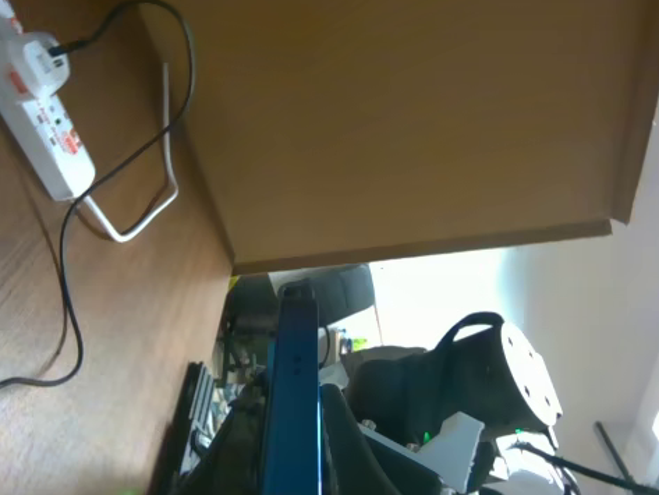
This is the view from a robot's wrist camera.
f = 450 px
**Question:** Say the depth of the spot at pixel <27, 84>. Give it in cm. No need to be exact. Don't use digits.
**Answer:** thirty-six centimetres

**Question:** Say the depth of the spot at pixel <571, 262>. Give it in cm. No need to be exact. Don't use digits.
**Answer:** three hundred nine centimetres

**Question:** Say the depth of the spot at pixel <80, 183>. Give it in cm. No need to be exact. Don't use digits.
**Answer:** forty-six centimetres

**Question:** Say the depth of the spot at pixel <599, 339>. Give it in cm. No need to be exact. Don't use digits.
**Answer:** three hundred forty-three centimetres

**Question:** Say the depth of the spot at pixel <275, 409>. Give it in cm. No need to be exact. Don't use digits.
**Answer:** eight centimetres

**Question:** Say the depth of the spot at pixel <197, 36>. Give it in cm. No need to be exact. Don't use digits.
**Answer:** seventy-four centimetres

